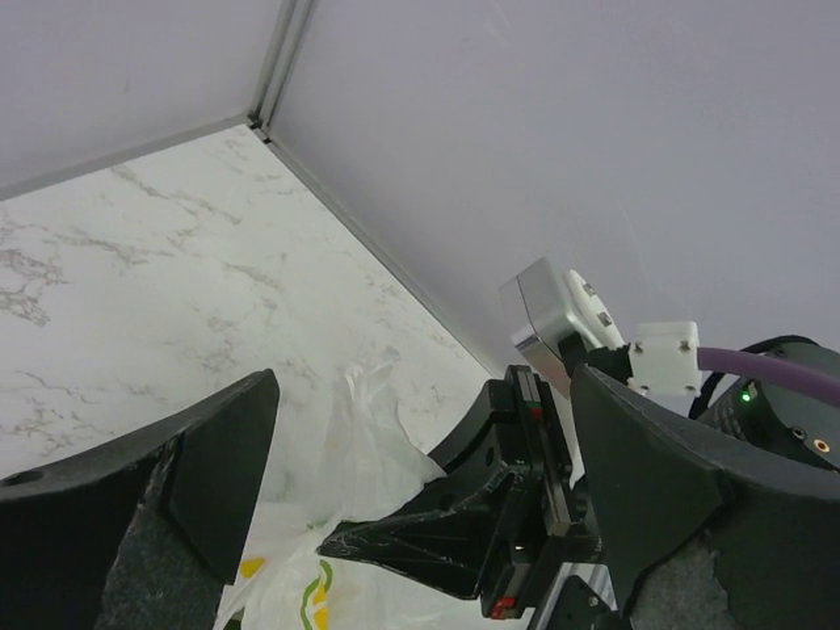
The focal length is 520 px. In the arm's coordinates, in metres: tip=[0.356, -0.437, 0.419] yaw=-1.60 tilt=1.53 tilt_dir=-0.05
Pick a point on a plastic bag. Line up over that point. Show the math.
Plastic bag: at (372, 469)
Going straight down, the gripper lands at: (203, 590)
Error right in the picture ≈ 0.015 m
Error up in the picture ≈ 0.000 m
Picture right, in the arm's axes = (cos(yaw), sin(yaw)) = (cos(-1.60), sin(-1.60)) = (-0.029, -1.000)
Picture up, in the arm's axes = (-sin(yaw), cos(yaw)) = (1.000, -0.029)
Move = error right × picture right + error up × picture up = 0.015 × (-0.029, -1.000) + 0.000 × (1.000, -0.029) = (0.000, -0.015) m
Goal = tip + move = (0.356, -0.437) + (0.000, -0.015) = (0.356, -0.452) m
Distance to move = √(0.000² + (-0.015)²) = 0.015 m
Lined up before the move (within 0.02 m)? 0.015 < 0.02, so yes
